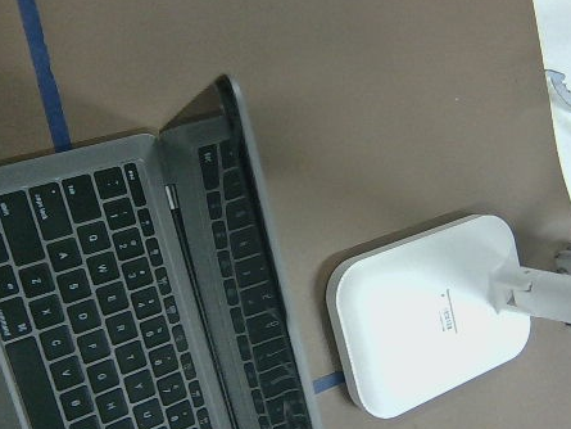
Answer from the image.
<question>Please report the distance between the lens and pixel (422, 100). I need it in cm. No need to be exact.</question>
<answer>46 cm.</answer>
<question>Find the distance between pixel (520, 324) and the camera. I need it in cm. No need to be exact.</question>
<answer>48 cm.</answer>
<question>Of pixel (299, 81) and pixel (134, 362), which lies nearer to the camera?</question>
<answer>Pixel (134, 362).</answer>
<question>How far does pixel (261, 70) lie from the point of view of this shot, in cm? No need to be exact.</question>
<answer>40 cm.</answer>
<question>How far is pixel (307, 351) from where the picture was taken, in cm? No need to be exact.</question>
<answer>42 cm.</answer>
